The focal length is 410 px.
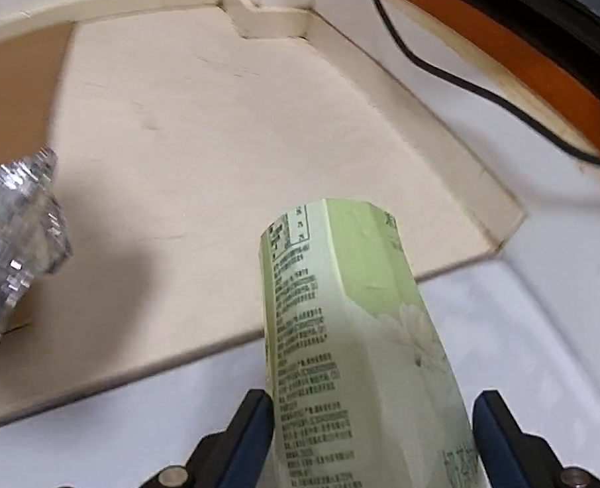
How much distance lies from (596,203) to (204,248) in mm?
267

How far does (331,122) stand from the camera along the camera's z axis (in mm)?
380

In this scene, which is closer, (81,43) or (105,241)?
(105,241)

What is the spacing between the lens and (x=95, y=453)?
160 mm

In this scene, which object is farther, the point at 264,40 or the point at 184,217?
the point at 264,40

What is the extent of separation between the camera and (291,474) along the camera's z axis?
88 millimetres

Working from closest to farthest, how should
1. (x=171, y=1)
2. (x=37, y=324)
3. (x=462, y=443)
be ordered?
(x=462, y=443) → (x=37, y=324) → (x=171, y=1)

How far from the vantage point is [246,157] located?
31.8 centimetres

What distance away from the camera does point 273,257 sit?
0.395ft

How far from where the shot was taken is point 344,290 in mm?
100

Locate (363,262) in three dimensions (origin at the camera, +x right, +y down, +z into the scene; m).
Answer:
(0.016, 0.005, 0.105)

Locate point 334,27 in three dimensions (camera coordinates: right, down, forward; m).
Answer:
(0.032, -0.279, 0.468)

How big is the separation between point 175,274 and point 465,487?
0.653 ft

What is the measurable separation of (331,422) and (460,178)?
0.987 feet

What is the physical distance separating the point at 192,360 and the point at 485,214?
0.258m

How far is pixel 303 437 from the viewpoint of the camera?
0.088m

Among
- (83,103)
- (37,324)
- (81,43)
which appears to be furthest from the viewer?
(81,43)

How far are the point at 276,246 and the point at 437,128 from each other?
0.944 ft

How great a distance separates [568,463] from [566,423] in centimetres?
3.0

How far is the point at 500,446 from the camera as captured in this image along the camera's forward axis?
7.3cm

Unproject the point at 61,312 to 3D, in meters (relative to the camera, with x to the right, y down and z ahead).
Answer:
(-0.139, 0.034, 0.202)

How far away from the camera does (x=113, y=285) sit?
0.221m

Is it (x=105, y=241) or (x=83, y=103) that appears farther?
(x=83, y=103)
